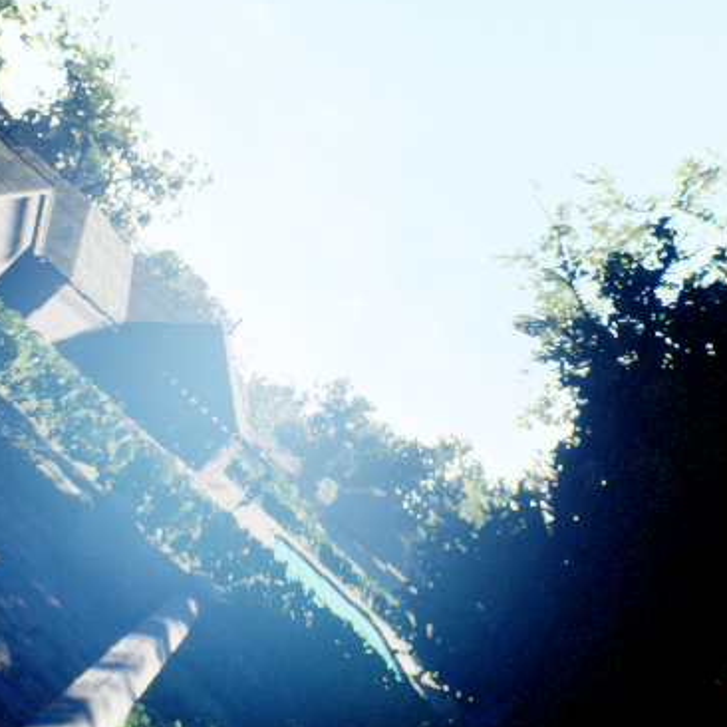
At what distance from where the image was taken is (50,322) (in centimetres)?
3105

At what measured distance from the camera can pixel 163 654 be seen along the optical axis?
5165 mm

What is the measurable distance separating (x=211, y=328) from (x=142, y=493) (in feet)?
82.3

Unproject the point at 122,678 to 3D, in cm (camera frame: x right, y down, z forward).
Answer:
(-160, 204, 410)

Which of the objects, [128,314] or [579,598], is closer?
[579,598]

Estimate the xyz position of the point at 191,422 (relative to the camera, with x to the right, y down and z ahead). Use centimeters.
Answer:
(-1081, 354, 3841)

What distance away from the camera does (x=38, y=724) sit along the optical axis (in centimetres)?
310

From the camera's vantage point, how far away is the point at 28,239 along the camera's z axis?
24.6 metres

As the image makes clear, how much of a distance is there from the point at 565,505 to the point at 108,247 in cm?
2967

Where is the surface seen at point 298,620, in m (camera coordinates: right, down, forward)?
(-1.68, 6.12, 15.64)

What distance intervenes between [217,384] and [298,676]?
85.9 feet

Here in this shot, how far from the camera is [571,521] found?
880 inches

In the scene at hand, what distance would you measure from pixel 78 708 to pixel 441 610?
19.7 m

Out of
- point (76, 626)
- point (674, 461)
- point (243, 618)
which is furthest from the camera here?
point (674, 461)

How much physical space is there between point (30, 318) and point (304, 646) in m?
22.0

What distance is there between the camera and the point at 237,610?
50.8 ft

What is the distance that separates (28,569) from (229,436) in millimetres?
33040

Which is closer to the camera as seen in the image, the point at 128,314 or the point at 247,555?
the point at 247,555

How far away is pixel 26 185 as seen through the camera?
71.6ft

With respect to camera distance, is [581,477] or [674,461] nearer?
[674,461]

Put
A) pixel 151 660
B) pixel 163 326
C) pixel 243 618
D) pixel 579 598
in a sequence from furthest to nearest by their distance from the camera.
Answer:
pixel 163 326
pixel 579 598
pixel 243 618
pixel 151 660

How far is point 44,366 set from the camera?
1596 centimetres

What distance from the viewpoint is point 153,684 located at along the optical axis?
21.4 ft
